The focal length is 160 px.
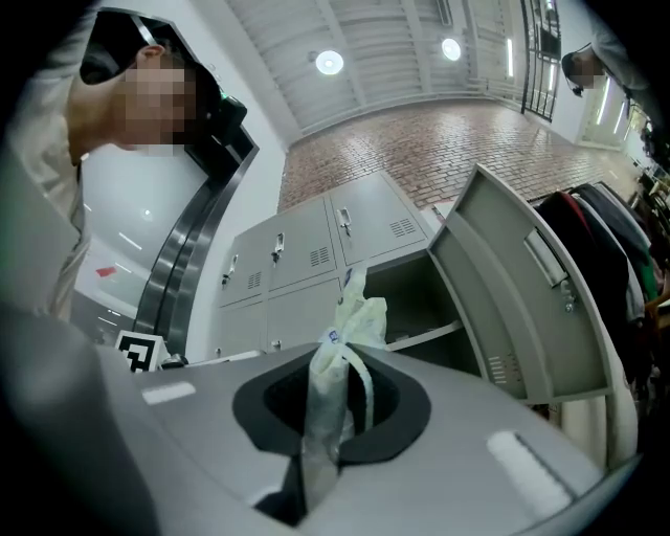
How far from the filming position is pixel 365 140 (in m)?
1.77

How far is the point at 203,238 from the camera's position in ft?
2.11

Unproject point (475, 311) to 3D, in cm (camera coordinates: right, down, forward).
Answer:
(30.4, 10.0, 27.2)

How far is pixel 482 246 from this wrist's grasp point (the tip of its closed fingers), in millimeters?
327

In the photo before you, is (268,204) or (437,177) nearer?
(437,177)

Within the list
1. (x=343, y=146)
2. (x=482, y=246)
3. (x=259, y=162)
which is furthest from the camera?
(x=343, y=146)

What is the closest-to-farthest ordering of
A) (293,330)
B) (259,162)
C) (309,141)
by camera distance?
(293,330), (259,162), (309,141)

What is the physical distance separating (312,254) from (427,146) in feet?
5.82

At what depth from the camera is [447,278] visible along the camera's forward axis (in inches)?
13.49

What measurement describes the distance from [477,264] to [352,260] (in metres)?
0.32

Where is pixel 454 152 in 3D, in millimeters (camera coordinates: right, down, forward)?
(1147, -1100, 1119)

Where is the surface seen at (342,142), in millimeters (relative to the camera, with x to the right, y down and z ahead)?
(96, -1807, 1980)

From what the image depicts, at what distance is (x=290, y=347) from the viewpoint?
1.327ft

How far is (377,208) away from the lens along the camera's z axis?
0.55 metres

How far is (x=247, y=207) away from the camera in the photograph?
1.11 m

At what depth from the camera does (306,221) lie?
2.141ft

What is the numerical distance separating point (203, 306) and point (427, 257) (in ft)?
2.92

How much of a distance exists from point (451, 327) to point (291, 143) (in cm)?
416.9

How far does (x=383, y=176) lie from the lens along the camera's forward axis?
0.63 m

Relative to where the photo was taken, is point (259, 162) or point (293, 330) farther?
point (259, 162)

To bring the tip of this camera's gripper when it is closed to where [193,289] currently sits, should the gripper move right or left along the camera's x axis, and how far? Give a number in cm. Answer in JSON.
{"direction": "left", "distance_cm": 59.2}

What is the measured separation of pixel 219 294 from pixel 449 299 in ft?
2.92

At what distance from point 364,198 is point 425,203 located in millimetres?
640

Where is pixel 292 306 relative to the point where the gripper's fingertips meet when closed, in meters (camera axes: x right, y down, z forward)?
(-0.127, 0.071, 0.361)

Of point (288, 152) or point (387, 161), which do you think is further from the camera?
point (288, 152)

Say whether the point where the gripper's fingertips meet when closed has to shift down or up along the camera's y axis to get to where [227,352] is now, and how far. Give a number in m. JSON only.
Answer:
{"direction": "down", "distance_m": 0.261}

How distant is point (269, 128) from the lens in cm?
224.5
